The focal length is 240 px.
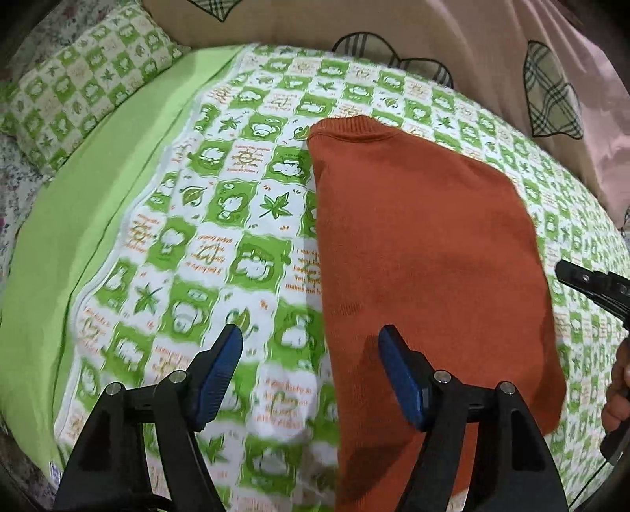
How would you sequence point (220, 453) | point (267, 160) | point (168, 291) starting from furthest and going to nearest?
1. point (267, 160)
2. point (168, 291)
3. point (220, 453)

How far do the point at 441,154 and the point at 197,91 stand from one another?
287mm

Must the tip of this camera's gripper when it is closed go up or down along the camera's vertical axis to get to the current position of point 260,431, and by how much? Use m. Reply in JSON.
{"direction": "down", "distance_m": 0.069}

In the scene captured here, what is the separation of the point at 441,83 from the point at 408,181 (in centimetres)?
25.9

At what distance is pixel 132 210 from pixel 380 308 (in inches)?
8.63

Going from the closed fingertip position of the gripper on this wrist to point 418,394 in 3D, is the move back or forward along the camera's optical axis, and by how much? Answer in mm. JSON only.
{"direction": "back", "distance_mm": 63}

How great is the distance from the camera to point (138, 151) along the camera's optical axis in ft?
0.659

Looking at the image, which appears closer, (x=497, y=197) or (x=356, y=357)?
(x=356, y=357)

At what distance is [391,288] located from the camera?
0.136 metres

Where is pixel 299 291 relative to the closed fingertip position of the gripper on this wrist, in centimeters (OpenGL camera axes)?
(-0.7, 1.7, -3.4)

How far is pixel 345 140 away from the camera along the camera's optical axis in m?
0.185

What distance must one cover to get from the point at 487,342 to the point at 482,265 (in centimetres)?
5.5

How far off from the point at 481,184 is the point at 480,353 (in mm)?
147

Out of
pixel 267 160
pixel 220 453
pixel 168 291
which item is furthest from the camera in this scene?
pixel 267 160

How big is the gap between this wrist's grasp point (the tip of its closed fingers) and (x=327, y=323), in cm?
1.3

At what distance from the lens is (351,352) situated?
125 mm

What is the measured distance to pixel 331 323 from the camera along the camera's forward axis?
13.7cm

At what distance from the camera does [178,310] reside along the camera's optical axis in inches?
5.89

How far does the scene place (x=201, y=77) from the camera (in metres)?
0.239

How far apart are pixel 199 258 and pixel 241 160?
9.6cm

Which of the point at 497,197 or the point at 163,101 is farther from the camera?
the point at 163,101

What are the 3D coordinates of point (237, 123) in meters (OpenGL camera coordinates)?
(-0.074, 0.145, -0.210)

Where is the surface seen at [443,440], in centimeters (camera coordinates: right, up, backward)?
(3.5, -4.6, -4.4)

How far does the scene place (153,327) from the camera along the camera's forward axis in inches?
5.59

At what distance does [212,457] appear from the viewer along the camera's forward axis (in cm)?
11.1

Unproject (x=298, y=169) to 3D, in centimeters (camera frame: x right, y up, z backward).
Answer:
(-1.0, 8.3, -19.9)
